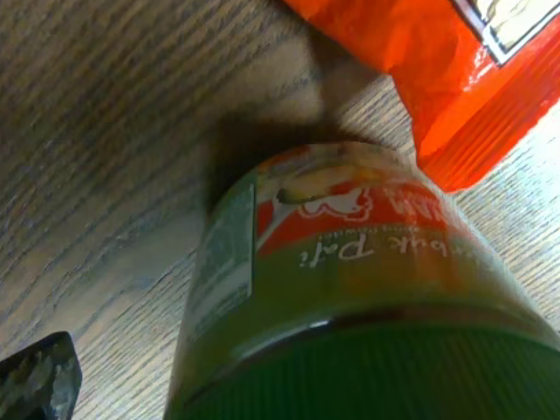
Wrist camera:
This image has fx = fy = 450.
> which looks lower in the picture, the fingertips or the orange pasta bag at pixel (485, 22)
In the picture, the fingertips appear lower than the orange pasta bag at pixel (485, 22).
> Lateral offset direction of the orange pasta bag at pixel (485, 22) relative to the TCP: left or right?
That's right.
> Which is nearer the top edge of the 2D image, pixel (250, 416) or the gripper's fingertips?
The gripper's fingertips are nearer the top of the 2D image than pixel (250, 416).
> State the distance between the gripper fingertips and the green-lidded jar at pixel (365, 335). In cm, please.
4.9cm in a straight line.
